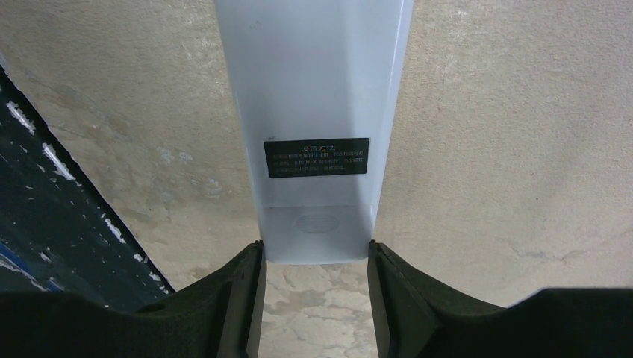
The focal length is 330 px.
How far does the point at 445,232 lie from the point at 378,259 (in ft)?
0.272

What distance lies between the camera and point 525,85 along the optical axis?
122 millimetres

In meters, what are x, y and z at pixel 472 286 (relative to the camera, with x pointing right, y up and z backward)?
(0.105, -0.072, -0.225)

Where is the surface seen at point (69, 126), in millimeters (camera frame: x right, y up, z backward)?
(-98, 22, -125)

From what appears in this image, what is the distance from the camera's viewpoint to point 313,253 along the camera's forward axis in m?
0.152

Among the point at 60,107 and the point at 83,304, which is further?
the point at 60,107

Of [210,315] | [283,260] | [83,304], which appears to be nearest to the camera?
[83,304]

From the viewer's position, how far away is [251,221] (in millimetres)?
167

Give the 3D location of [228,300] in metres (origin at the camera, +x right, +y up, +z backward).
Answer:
(-0.023, -0.028, -0.077)

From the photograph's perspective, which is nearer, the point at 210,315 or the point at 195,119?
the point at 210,315

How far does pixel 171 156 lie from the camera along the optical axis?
0.137 meters

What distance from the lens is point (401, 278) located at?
0.297 ft

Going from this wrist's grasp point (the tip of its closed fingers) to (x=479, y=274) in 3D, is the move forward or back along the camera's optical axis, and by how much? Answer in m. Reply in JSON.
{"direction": "forward", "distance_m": 0.067}

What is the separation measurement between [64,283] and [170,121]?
5.59 inches

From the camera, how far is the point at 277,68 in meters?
0.095

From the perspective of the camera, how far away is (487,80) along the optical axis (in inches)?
4.71

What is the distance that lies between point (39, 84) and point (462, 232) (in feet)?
0.662

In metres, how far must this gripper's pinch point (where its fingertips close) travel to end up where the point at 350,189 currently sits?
0.033

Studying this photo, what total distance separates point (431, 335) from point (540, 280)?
8.42 inches

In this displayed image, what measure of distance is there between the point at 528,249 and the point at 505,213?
1.77 inches

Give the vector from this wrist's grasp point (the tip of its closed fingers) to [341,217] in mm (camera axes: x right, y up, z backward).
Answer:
(10, 12, 9)

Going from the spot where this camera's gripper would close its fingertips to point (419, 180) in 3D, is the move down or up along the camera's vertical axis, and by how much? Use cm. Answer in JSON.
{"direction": "up", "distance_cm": 2.7}

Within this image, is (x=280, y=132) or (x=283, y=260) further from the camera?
(x=283, y=260)

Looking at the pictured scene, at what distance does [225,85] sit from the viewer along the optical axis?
0.381ft

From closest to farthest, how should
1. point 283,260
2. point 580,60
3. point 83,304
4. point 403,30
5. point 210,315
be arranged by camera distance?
point 83,304 → point 210,315 → point 403,30 → point 580,60 → point 283,260

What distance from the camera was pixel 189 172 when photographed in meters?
0.143

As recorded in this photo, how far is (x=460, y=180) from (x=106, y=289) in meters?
0.217
